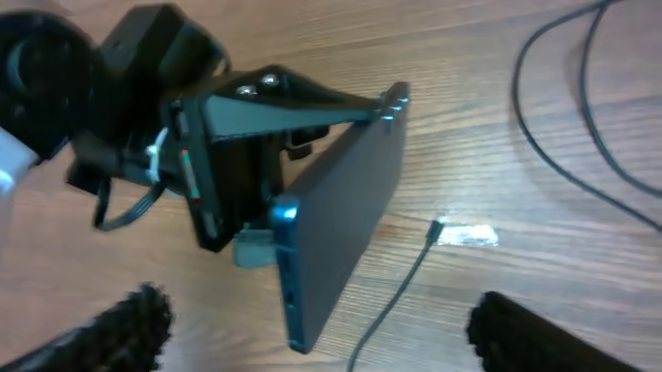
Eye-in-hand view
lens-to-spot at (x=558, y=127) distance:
32.0 centimetres
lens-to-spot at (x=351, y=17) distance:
43.3 centimetres
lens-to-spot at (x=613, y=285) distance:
28.5 centimetres
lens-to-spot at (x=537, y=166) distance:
32.2 centimetres
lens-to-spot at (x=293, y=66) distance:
45.6 centimetres
